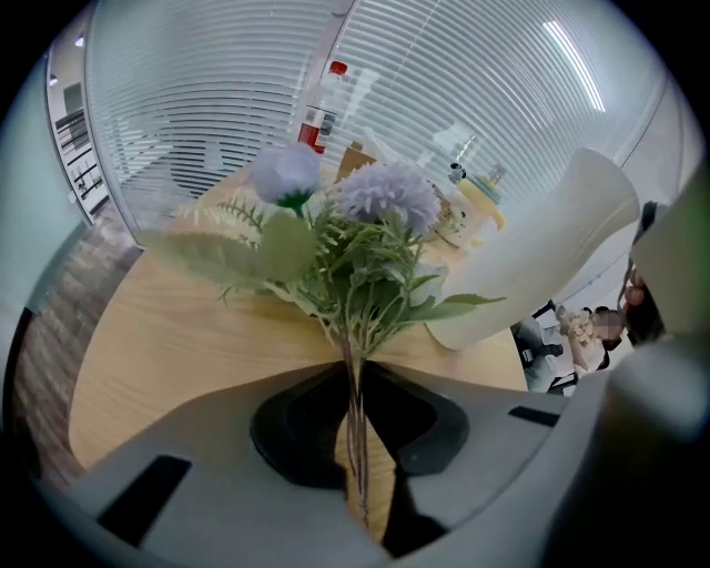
What distance separates pixel x=468, y=356 from pixel x=468, y=333?
A) 2.8 centimeters
B) 10.2 centimeters
C) 6.6 centimeters
D) 4.3 centimeters
C
How far back from the lens is pixel x=344, y=129?
A) 33.6 centimeters
B) 10.1 centimeters
C) 18.4 centimeters
A
What's the camera-distance offset of pixel x=468, y=333 beyond pixel x=398, y=313?
A) 2.4 centimeters
B) 3.9 centimeters
C) 6.5 centimeters
D) 1.5 centimeters
B
Need depth of pixel x=290, y=327 from the camera.
A) 40.7 centimeters
B) 7.4 centimeters
C) 23.1 centimeters
D) 13.1 centimeters
D
